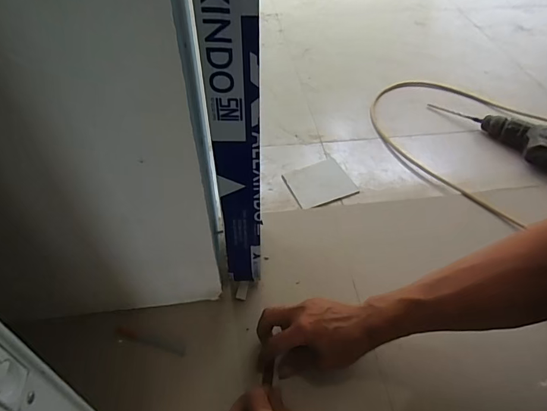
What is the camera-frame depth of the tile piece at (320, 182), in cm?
70.2
